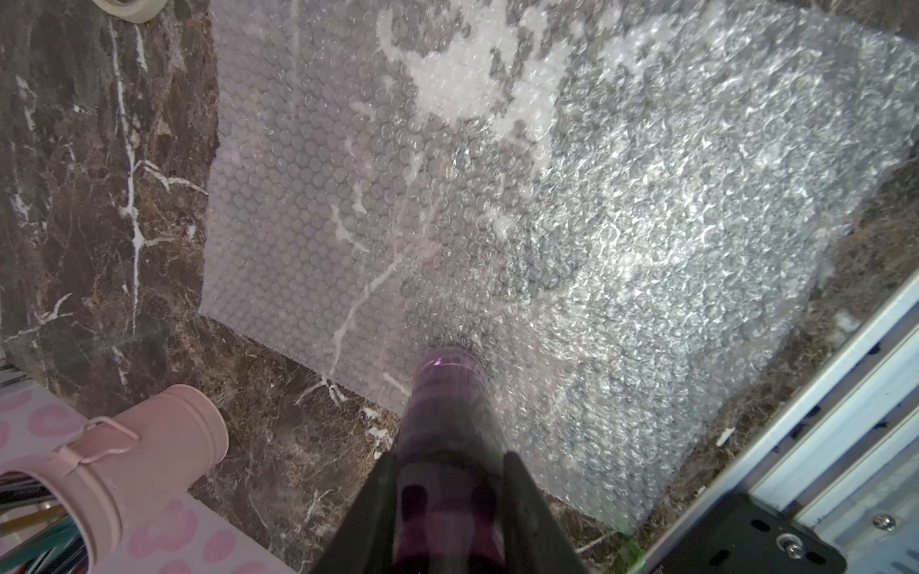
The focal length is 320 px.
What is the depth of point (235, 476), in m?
0.344
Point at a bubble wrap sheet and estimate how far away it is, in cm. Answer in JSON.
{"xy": [566, 186], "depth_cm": 19.9}
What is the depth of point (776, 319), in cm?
18.7
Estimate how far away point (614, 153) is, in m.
0.188
